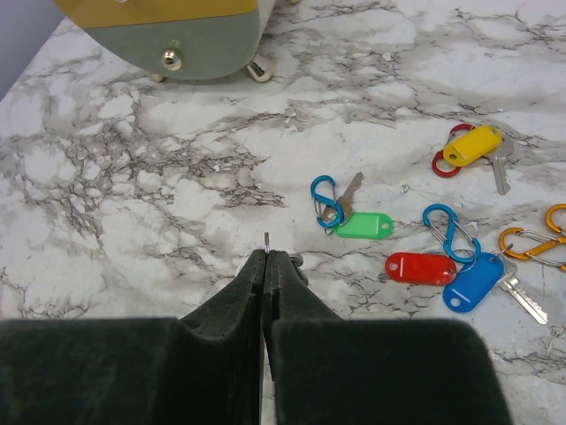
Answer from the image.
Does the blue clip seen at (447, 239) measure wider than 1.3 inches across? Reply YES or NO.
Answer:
NO.
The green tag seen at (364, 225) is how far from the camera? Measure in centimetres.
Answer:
28.0 centimetres.
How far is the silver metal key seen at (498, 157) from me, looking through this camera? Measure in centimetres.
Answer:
27.0 centimetres.
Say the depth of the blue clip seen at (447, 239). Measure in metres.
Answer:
0.251 metres.
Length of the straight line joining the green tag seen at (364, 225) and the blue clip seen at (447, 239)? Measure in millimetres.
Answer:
61 millimetres.
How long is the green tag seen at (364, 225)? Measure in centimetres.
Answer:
3.9 centimetres.
